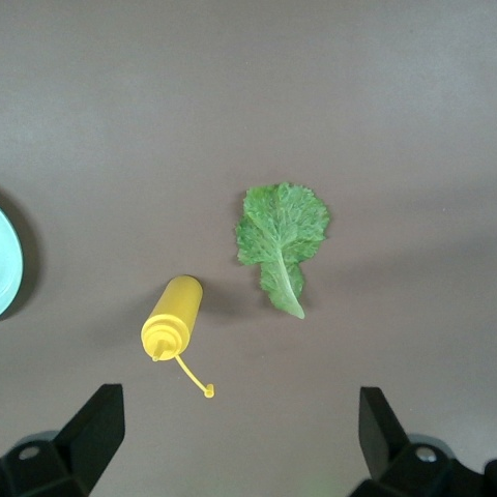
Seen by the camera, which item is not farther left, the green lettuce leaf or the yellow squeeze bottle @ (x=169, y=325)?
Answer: the green lettuce leaf
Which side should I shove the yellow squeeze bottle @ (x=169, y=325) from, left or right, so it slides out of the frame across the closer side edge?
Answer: right
